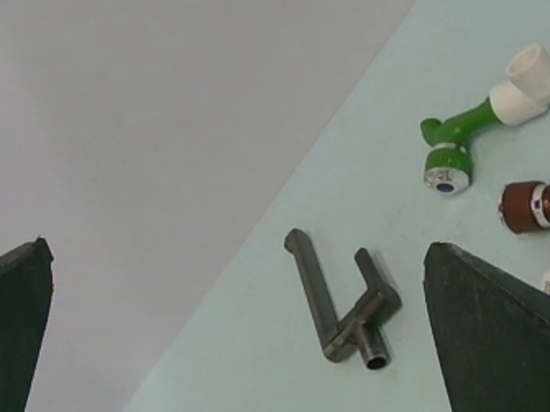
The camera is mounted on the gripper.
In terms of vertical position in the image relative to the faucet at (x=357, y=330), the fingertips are further up.
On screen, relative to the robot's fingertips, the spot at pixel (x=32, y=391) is lower.
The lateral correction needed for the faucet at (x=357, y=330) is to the right.
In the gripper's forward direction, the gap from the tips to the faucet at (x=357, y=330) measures 18.1 centimetres.
